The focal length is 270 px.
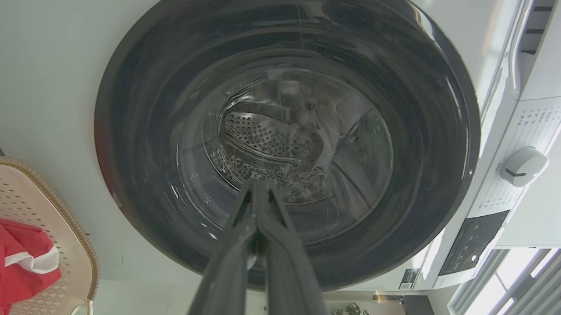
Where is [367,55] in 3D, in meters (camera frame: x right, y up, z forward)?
(0.089, 0.104, 0.294)

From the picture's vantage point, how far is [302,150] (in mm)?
418

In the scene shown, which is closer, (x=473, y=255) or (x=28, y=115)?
(x=28, y=115)

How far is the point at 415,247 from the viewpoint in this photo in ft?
1.336

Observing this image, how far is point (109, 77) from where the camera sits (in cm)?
30.0

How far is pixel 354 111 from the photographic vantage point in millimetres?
353

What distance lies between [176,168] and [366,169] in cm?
27.5

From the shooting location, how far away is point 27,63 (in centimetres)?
32.3

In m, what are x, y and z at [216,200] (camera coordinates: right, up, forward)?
(-0.108, -0.074, 0.451)

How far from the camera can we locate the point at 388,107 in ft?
1.081

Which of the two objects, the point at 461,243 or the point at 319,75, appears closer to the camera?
the point at 319,75

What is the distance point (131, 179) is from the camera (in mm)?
371

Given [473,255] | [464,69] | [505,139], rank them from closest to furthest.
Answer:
[464,69]
[505,139]
[473,255]

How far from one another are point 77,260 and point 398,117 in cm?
54.4

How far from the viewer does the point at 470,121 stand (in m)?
0.305

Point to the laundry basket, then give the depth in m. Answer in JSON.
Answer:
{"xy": [44, 296], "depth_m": 0.397}

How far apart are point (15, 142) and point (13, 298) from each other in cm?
24.4

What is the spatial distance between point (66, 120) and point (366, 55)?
402 millimetres
